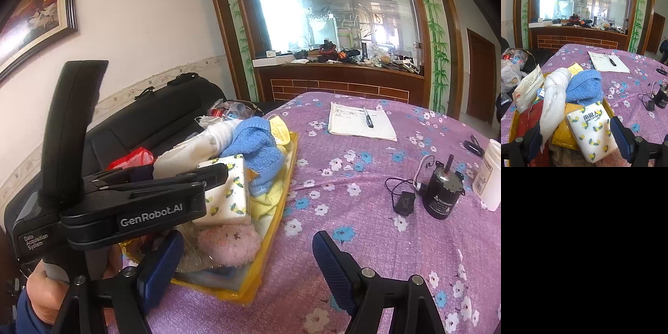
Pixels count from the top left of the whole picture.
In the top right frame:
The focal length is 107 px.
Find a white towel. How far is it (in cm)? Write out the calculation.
Position in the image: (553, 97)
Edges: (542, 108), (564, 112)
Span in pixels = √((564 - 542)² + (112 - 108)²) = 22 px
Actual span ≈ 2.5 cm
Depth = focal length · actual span / span in pixels = 107 · 2.5 / 22 = 12.2 cm
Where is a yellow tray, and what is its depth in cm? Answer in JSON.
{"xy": [610, 109], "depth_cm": 20.7}
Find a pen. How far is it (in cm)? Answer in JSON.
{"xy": [613, 63], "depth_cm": 48.4}
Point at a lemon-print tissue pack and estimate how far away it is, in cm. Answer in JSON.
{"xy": [593, 130], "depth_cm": 12.7}
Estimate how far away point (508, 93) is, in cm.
69.3
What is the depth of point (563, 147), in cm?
13.7
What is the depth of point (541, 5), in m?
1.060
